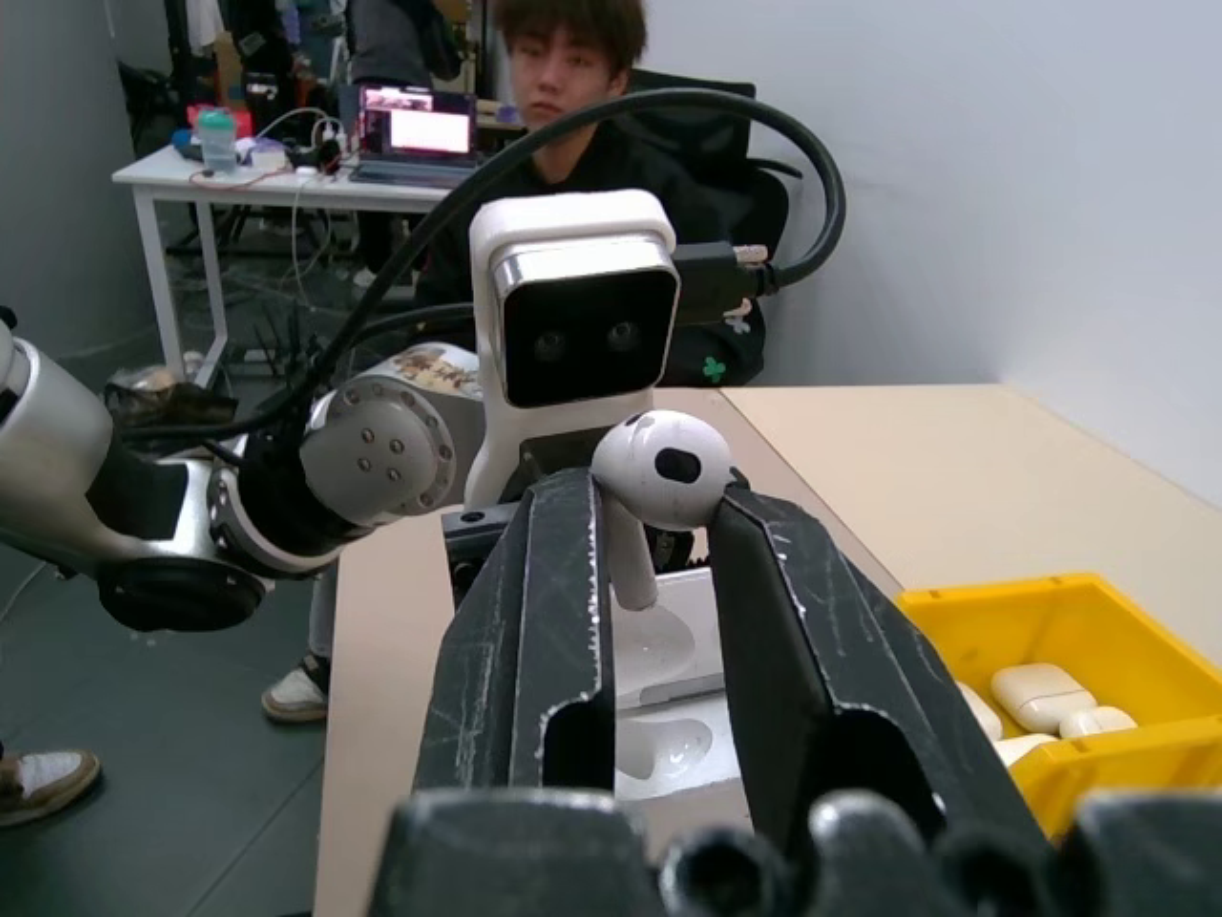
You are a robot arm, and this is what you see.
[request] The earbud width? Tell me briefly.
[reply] Probably around 17mm.
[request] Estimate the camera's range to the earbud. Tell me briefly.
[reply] The earbud sits about 97mm away.
